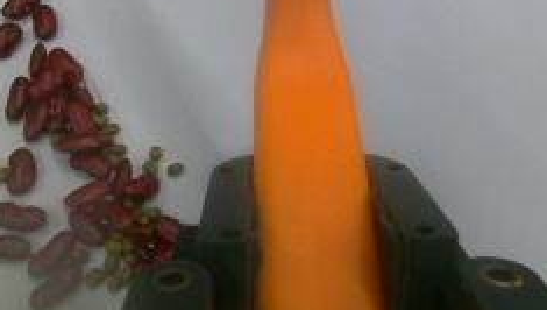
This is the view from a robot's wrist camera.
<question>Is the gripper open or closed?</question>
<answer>Closed around an object</answer>
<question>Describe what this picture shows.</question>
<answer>A dark gripper holds a long orange object over a pale surface, with dark red beans and small green beans scattered on the left.</answer>
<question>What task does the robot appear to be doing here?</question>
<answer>It seems to be using a held tool to sweep, scoop or sort scattered beans.</answer>
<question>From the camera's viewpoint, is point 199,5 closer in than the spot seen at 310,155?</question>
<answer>nope</answer>
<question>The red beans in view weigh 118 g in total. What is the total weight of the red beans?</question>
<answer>The red beans weigh 118 g in total.</answer>
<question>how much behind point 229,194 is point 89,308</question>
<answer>By about 49 mm.</answer>
